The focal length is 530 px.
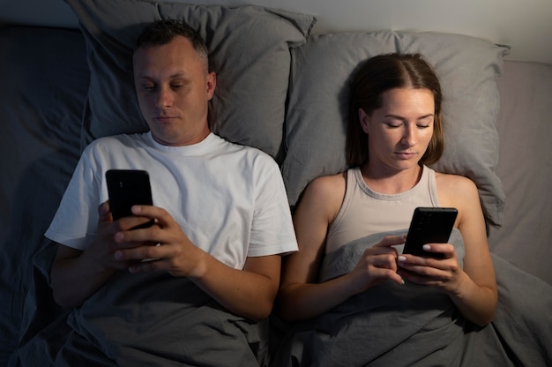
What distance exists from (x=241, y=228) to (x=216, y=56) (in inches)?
19.9

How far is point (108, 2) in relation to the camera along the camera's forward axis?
1499 millimetres

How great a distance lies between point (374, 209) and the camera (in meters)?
1.40

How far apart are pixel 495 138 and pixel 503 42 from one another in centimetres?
38

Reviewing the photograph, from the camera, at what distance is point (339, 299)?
127cm

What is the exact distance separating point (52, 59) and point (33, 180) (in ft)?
1.35

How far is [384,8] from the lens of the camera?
161cm

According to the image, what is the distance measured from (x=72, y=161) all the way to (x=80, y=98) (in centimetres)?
22

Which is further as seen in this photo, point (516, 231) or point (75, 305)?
point (516, 231)

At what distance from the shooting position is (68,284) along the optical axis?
1.28m

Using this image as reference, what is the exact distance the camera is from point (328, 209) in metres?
1.42

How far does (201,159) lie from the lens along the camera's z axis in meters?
1.40

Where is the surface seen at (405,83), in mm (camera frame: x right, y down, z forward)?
(332, -257, 1363)

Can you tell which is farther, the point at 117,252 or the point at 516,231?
the point at 516,231

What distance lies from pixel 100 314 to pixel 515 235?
1172 mm

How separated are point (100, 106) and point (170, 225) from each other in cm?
58

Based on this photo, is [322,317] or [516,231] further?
[516,231]

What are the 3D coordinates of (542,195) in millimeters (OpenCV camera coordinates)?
(806, 36, 1605)

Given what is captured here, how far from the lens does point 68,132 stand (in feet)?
5.40

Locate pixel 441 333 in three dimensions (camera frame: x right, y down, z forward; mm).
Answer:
(391, 354, 1257)

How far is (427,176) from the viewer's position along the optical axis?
1441 mm
